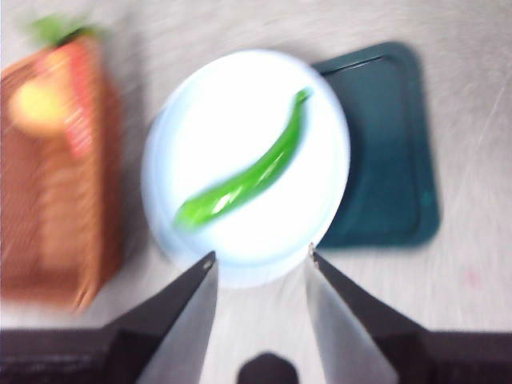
Query: How much do I need to move up or down, in my own frame, to center the gripper on the plate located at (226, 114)?
Result: 0.017m up
Query: i need the depth for the dark green tray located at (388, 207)
Options: 0.270m | 0.493m
Result: 0.270m
Query: With respect to the gripper, is the plate located on the left or on the right?
Options: right | left
Result: left
